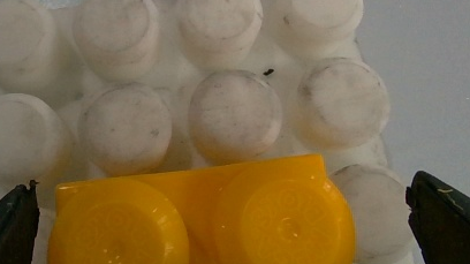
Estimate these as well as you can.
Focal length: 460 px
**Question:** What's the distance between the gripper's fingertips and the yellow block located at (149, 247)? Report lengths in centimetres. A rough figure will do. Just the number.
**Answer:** 2

